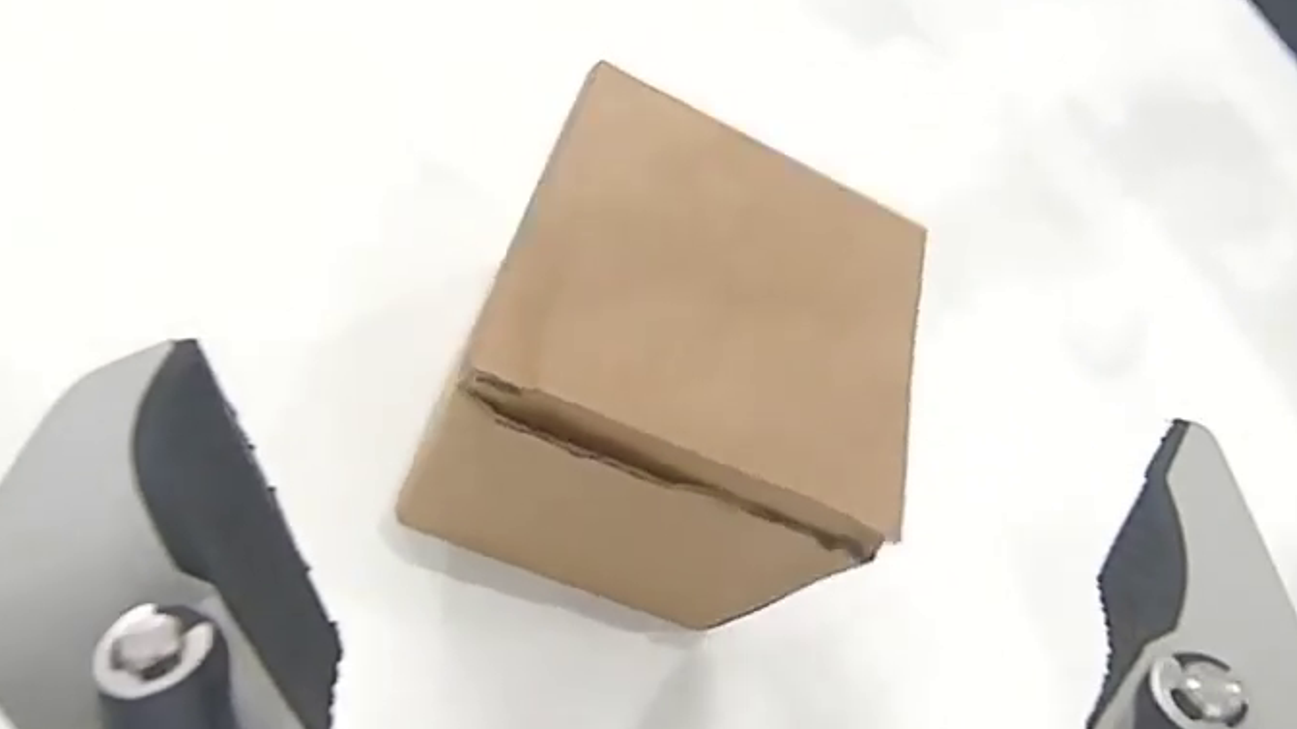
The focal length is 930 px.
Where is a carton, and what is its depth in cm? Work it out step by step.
Position in the image: (687, 356)
Edges: (491, 287), (905, 475)
Size in pixels = √((905 - 491)² + (475 - 287)²) = 455 px
Actual size ≈ 8.0 cm
Distance = focal length · actual size / size in pixels = 930 · 8.0 / 455 = 16.4 cm
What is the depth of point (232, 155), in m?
0.236
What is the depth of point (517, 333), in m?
0.149
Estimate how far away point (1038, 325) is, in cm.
33.2
